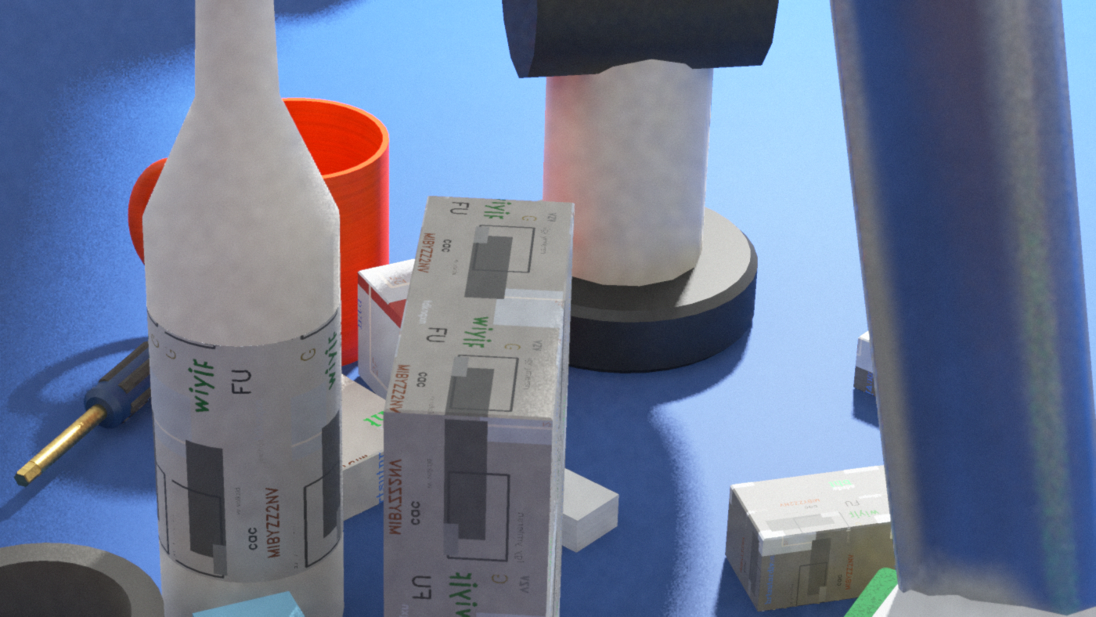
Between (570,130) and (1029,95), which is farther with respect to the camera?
(570,130)

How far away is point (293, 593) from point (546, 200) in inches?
12.10

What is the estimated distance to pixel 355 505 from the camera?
1.196 m

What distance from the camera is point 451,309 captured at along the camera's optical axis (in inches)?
37.97

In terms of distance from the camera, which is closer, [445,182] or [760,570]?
[760,570]

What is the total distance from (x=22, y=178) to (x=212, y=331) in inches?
19.06

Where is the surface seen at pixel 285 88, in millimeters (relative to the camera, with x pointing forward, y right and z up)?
(1588, -155, 129)

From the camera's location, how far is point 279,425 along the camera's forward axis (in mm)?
1052

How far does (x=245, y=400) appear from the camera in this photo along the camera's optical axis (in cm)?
104.3

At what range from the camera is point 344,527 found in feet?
3.910

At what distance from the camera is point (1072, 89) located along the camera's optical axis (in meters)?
1.619

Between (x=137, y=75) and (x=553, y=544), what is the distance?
689mm

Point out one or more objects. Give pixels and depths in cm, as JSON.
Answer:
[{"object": "screwdriver", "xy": [99, 409], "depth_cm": 124.4}]

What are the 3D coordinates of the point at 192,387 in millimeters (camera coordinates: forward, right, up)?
(1044, -138, -30)

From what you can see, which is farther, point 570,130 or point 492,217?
point 570,130

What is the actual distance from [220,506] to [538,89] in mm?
583

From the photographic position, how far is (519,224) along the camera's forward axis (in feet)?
3.356

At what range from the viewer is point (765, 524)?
1.136m
